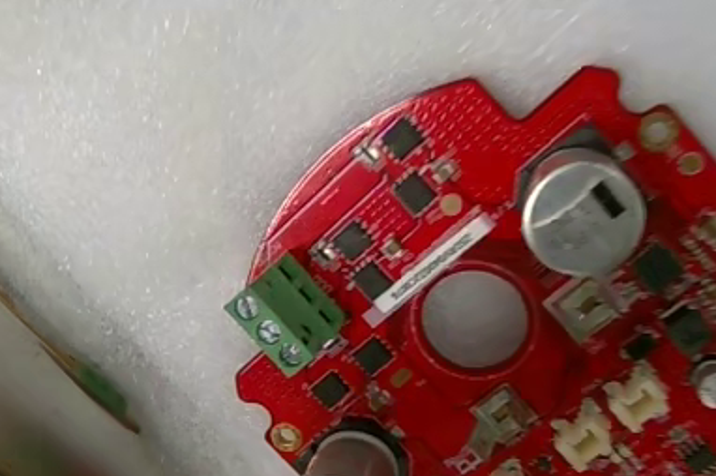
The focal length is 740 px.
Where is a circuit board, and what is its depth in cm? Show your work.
Position in the image: (647, 401)
Endpoints: (396, 448), (715, 161)
Size in pixels = sqrt((715 - 396)^2 + (448 - 161)^2) = 429 px
Real size ≈ 7.3 cm
Depth = focal length * real size / size in pixels = 740 * 7.3 / 429 = 12.6 cm
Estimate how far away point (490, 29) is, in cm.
11.4
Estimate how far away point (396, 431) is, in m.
0.13
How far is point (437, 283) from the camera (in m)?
0.12
